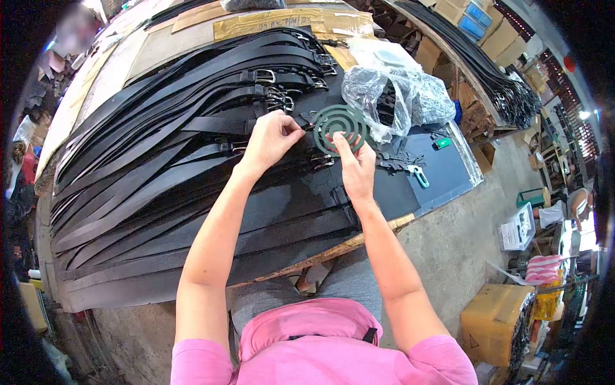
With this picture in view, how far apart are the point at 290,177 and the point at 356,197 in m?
0.152

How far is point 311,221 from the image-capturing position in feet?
1.263

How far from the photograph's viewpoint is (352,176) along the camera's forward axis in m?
0.296

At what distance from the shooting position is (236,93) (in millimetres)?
363

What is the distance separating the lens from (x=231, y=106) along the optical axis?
0.366m

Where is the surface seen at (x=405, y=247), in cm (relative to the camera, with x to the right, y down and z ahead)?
(65.0, 30.6, 118.5)

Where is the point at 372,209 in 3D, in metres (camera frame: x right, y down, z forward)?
(0.104, 0.014, 0.307)

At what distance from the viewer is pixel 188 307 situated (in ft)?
0.675

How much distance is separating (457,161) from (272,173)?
1.786 ft

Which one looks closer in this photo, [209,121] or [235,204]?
[235,204]

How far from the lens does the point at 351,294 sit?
432 millimetres

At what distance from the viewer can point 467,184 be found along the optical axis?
461 mm

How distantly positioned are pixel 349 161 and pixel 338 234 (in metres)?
0.159

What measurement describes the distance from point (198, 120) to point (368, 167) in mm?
363

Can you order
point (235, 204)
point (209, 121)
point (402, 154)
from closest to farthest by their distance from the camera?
1. point (235, 204)
2. point (209, 121)
3. point (402, 154)

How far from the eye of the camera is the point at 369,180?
296 millimetres

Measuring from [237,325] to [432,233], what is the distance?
1395mm

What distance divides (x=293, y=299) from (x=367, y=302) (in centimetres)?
18.0

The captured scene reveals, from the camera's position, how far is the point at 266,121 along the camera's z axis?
0.923 ft

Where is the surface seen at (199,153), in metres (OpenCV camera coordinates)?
(-0.241, -0.106, 0.381)

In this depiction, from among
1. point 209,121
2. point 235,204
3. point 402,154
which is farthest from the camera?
point 402,154
